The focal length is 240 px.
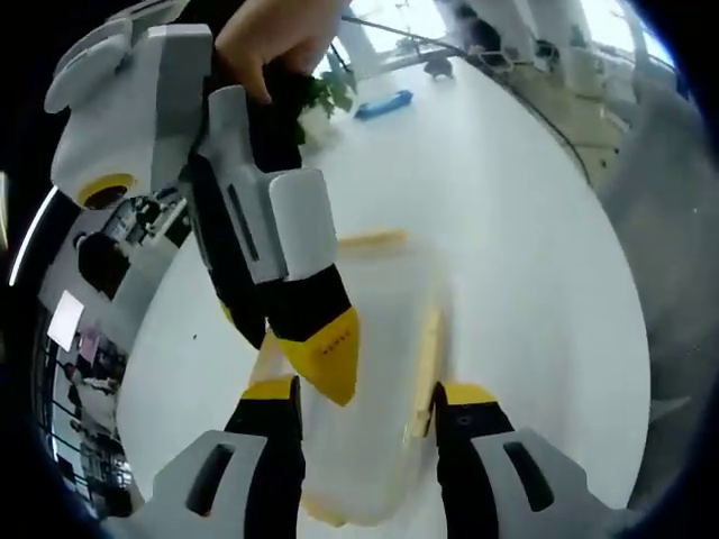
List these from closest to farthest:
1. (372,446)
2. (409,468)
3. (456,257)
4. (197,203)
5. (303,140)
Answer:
(197,203) → (409,468) → (372,446) → (456,257) → (303,140)

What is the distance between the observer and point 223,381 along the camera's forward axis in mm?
241

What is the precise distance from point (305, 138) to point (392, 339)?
57.1 centimetres

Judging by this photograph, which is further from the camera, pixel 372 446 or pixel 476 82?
pixel 476 82

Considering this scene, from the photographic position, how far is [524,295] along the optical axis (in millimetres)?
161

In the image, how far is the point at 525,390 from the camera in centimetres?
12.2

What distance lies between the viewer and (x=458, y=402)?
7.8 centimetres

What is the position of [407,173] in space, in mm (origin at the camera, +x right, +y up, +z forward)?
(60, 140, 325)

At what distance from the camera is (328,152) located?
1.736ft

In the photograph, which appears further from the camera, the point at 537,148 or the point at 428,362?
the point at 537,148

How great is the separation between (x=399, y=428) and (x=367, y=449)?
3.1 cm

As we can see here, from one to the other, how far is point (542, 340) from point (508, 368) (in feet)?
0.111

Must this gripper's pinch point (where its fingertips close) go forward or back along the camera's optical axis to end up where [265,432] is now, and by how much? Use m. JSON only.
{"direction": "back", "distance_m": 0.069}

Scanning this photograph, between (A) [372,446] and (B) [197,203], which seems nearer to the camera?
(B) [197,203]

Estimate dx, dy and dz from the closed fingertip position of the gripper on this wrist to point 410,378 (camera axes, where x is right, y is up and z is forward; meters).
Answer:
(0.036, -0.033, 0.041)

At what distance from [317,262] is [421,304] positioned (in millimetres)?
153

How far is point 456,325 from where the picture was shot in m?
0.175

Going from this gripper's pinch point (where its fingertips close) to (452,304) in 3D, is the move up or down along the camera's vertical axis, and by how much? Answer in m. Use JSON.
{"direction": "up", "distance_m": 0.021}

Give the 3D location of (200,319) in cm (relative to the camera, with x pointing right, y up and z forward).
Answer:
(-30.1, -9.2, 35.0)

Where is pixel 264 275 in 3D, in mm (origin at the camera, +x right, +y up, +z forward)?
(-30, -2, 67)

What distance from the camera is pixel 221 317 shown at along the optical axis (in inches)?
12.56

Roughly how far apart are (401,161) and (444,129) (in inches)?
4.89

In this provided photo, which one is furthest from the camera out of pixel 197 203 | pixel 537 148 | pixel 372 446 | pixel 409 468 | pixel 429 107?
pixel 429 107

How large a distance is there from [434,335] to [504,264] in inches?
3.51

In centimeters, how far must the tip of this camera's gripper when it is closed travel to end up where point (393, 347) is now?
6.9

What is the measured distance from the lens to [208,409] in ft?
0.728

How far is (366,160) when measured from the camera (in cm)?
41.0
